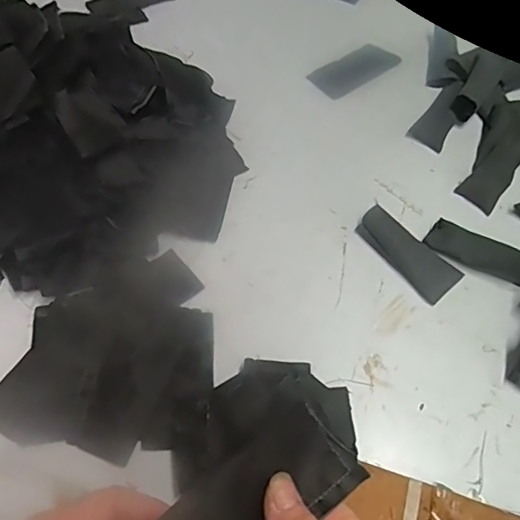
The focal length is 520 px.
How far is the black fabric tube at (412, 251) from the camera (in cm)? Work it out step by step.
Endpoints: (361, 218), (449, 290)
True size ≈ 10.7 cm
Apparent size = √((449 − 361)² + (290 − 218)²) = 114 px
Distance = focal length × true size ÷ apparent size = 520 × 10.7 ÷ 114 = 48.8 cm
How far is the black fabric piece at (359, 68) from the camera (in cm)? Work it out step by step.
Endpoints: (320, 90), (393, 53)
True size ≈ 10.4 cm
Apparent size = √((393 − 320)² + (90 − 53)²) = 82 px
Distance = focal length × true size ÷ apparent size = 520 × 10.4 ÷ 82 = 66.0 cm
